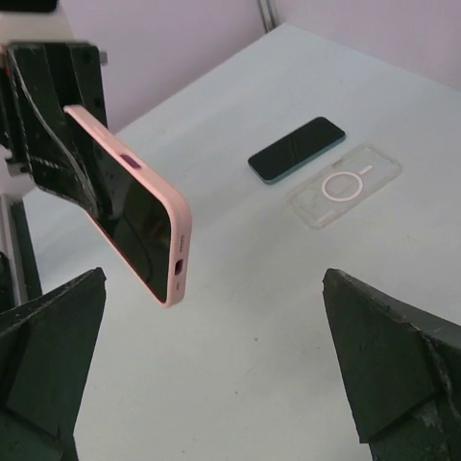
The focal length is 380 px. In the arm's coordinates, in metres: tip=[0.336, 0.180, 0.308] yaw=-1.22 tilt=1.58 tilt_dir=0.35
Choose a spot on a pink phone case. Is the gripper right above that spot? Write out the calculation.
Pink phone case: pixel (178, 208)
Where the gripper would land: (309, 430)
Offset right in the image ≈ -0.018 m
Offset up in the image ≈ 0.041 m
Image right, in the arm's axes = (cos(yaw), sin(yaw)) = (cos(-1.22), sin(-1.22)) = (0.344, -0.939)
Image up, in the arm's axes = (-sin(yaw), cos(yaw)) = (0.939, 0.344)
Move = offset right * image right + offset up * image up = -0.018 * (0.344, -0.939) + 0.041 * (0.939, 0.344) = (0.032, 0.031) m
Goal = tip + move = (0.336, 0.180) + (0.032, 0.031) = (0.368, 0.211) m
Length of the move = sqrt(0.032^2 + 0.031^2) = 0.045 m
Lined up (within 0.02 m)? 0.045 >= 0.02, so no
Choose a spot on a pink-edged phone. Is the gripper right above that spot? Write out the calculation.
Pink-edged phone: pixel (148, 230)
Where the gripper would land: (309, 430)
Offset right in the image ≈ -0.043 m
Offset up in the image ≈ 0.048 m
Image right, in the arm's axes = (cos(yaw), sin(yaw)) = (cos(-1.22), sin(-1.22)) = (0.344, -0.939)
Image up, in the arm's axes = (-sin(yaw), cos(yaw)) = (0.939, 0.344)
Move = offset right * image right + offset up * image up = -0.043 * (0.344, -0.939) + 0.048 * (0.939, 0.344) = (0.030, 0.057) m
Goal = tip + move = (0.336, 0.180) + (0.030, 0.057) = (0.366, 0.237) m
Length of the move = sqrt(0.030^2 + 0.057^2) = 0.064 m
Lined up (within 0.02 m)? 0.064 >= 0.02, so no
